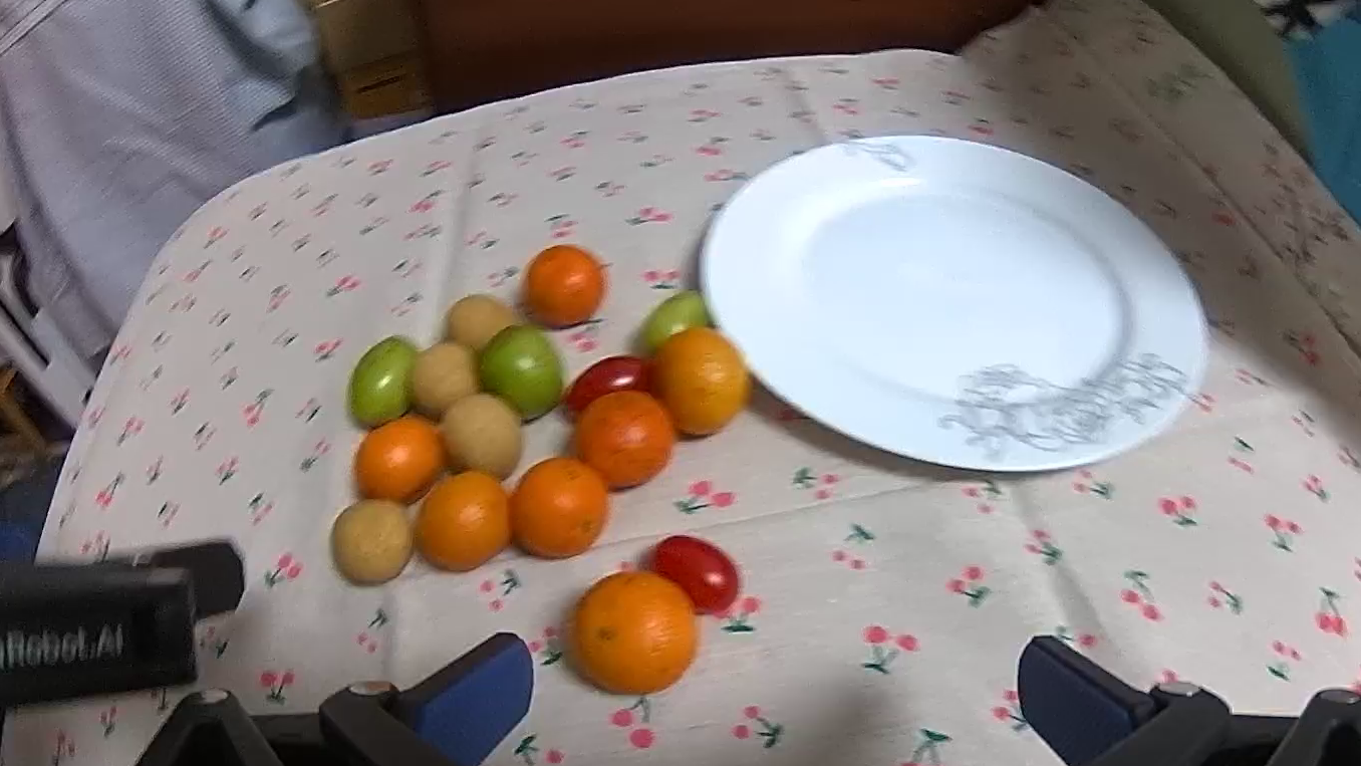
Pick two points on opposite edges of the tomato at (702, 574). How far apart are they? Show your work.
Physical size ≈ 2.7 cm
Endpoints: (665, 538), (733, 604)
Size in pixels = √((733 - 665)² + (604 - 538)²) = 95 px
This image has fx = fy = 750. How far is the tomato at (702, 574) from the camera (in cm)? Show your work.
Distance = focal length × physical size / size in pixels = 750 × 2.7 / 95 = 21.3 cm
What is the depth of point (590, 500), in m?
0.215
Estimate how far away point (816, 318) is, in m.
0.280
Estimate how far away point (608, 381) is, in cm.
25.0
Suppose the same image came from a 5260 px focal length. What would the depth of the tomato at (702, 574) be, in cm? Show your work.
Distance = focal length × physical size / size in pixels = 5260 × 2.7 / 95 = 149.5 cm
